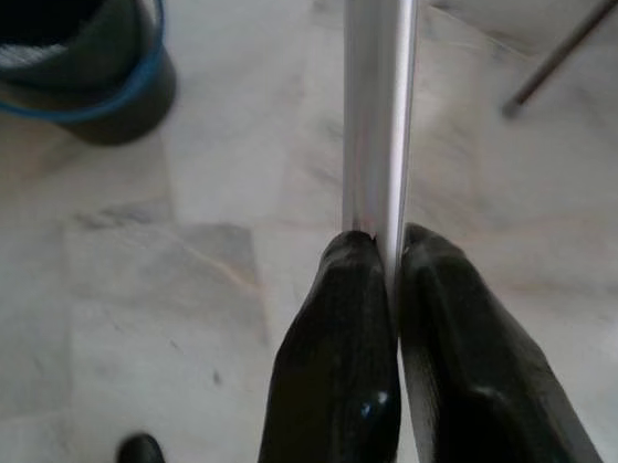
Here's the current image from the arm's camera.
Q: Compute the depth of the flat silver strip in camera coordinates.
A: The depth of the flat silver strip is 8.8 centimetres.
